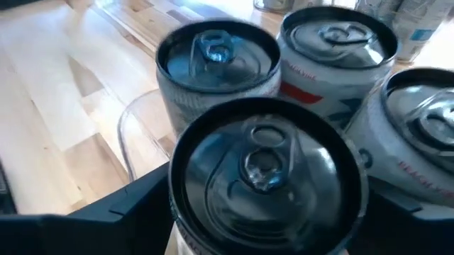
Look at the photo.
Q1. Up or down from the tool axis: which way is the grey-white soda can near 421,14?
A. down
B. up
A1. B.

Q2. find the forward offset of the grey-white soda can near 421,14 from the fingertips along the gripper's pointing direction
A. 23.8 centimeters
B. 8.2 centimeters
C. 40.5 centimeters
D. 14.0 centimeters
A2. A.

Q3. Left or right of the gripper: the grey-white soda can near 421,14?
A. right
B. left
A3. A.

